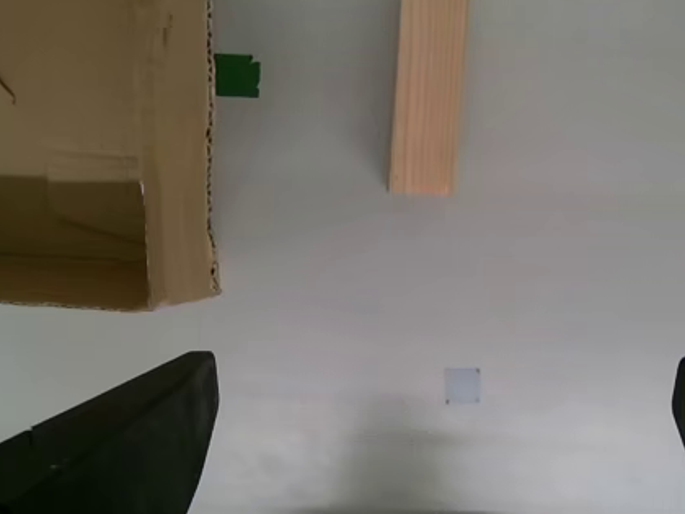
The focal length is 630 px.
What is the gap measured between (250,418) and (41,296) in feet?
0.55

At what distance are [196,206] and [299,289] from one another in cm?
16.1

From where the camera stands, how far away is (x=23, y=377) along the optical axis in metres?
0.45

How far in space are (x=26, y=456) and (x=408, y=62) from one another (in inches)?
11.87

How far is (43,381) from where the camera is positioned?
449mm

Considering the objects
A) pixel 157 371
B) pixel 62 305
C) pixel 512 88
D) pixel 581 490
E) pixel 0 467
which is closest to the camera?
pixel 0 467

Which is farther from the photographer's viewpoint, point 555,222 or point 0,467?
point 555,222

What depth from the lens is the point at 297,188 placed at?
41.3 centimetres

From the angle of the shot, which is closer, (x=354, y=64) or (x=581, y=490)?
(x=354, y=64)

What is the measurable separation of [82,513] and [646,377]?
424 millimetres

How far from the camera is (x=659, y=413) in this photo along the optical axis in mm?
423

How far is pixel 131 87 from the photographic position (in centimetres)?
40.2

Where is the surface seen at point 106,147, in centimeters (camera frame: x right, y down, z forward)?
(-14.5, -6.8, 40.9)

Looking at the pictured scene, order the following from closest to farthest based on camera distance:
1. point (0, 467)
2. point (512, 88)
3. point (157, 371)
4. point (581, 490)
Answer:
point (0, 467) → point (157, 371) → point (512, 88) → point (581, 490)

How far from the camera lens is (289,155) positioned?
410mm

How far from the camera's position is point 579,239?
407mm

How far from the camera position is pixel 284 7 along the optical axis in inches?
15.51

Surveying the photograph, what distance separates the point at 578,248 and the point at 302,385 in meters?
0.20

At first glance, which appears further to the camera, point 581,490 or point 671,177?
point 581,490

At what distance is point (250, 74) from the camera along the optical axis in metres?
0.40

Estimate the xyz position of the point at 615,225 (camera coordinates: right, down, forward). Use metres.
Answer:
(0.178, -0.020, 0.404)

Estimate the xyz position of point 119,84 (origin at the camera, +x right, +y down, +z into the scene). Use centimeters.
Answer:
(-13.5, -10.6, 40.3)

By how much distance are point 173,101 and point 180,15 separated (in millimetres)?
33
